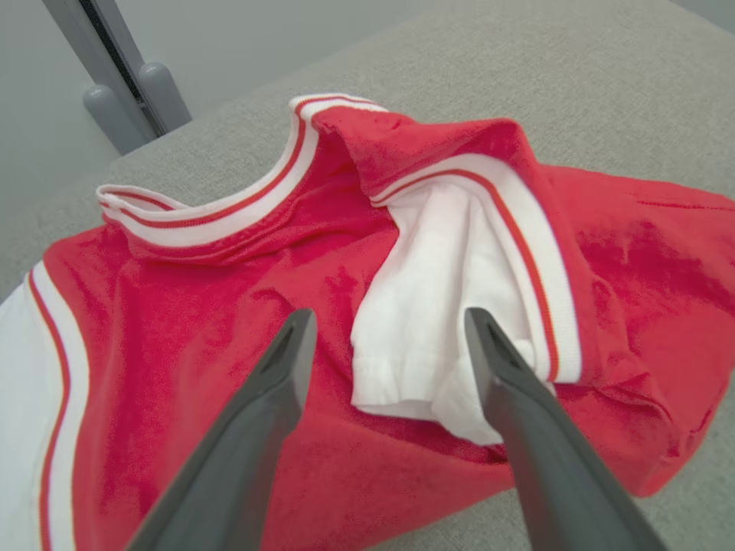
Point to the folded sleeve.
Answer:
(436, 307)

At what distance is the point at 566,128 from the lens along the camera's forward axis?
0.271 meters

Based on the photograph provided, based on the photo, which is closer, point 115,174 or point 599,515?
point 599,515

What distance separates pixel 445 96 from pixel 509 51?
102 millimetres

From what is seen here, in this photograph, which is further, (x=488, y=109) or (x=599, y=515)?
(x=488, y=109)

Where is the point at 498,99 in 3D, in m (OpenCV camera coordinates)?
(0.101, -0.136, 0.285)

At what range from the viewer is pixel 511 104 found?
283mm

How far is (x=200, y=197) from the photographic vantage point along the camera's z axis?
0.719 ft

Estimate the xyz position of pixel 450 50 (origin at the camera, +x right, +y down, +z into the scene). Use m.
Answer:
(0.072, -0.193, 0.322)

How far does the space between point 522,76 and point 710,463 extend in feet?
0.978

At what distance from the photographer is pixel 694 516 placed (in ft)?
0.491

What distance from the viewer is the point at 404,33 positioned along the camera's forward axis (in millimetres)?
338

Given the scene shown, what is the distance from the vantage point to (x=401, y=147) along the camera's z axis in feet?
0.474

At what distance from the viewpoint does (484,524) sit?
144 millimetres

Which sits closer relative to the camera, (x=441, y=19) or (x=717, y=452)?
(x=717, y=452)

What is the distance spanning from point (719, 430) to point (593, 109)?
0.807 ft

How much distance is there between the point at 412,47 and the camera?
0.322m

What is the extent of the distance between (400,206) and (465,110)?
150 millimetres
